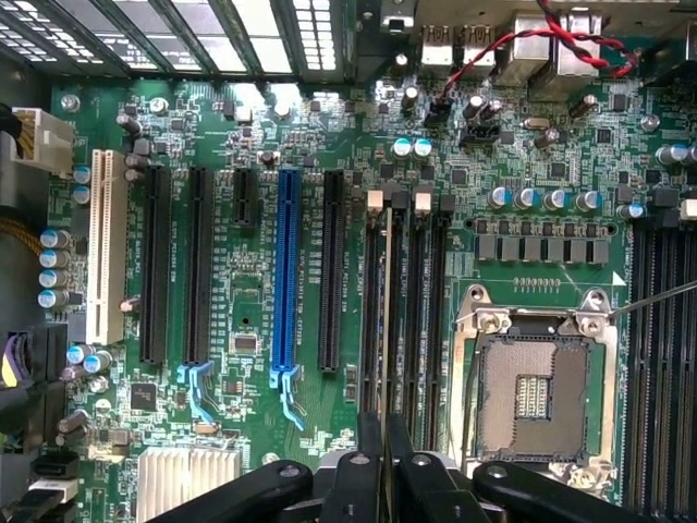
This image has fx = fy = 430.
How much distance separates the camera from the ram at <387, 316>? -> 195 millimetres
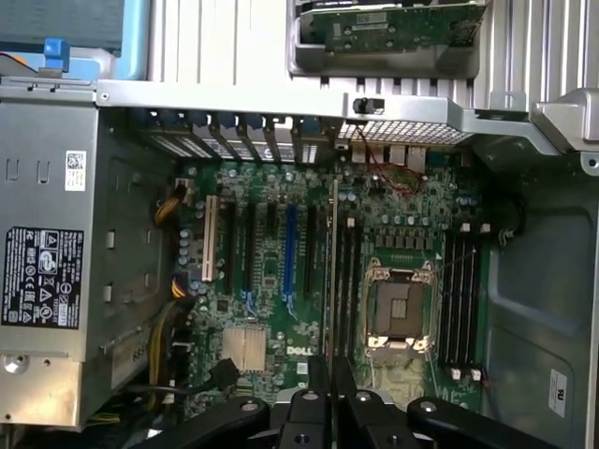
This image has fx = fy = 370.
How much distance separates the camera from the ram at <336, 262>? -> 382 millimetres
